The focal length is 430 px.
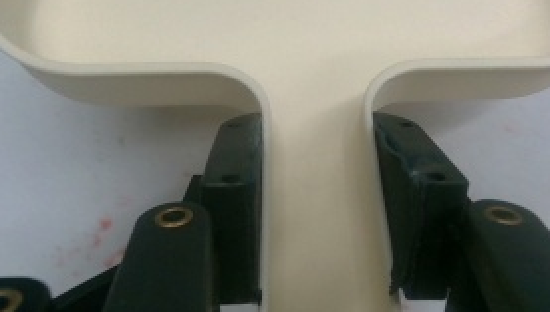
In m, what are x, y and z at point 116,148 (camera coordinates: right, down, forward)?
(-0.060, -0.003, 0.167)

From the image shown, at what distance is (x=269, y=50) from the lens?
11.9 centimetres

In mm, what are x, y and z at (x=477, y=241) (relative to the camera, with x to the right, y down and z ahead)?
(31, 13, 64)

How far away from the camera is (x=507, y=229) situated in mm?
64

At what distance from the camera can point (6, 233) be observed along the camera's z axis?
15.2 centimetres

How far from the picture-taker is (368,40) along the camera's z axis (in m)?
0.121

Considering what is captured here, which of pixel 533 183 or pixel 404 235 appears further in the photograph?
pixel 533 183

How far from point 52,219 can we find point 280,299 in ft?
0.333

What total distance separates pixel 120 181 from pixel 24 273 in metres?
0.043

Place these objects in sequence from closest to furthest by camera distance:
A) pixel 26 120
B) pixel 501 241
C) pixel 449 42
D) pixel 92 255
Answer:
pixel 501 241 → pixel 449 42 → pixel 92 255 → pixel 26 120

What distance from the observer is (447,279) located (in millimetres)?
74

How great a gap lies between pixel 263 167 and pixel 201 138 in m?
0.080

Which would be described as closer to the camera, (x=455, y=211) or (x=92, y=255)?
(x=455, y=211)

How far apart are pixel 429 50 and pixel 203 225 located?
0.279 feet

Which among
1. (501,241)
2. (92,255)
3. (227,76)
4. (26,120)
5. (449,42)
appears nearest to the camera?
(501,241)

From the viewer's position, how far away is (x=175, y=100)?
0.360 ft

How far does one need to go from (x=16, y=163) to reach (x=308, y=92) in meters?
0.119

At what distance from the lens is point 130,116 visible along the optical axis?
6.86 inches

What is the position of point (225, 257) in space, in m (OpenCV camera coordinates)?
(-0.008, 0.017, 0.074)

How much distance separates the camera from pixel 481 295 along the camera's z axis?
61 mm

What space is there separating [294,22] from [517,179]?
104 mm

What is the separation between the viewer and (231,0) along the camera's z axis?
12.8 centimetres

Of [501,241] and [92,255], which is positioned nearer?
[501,241]
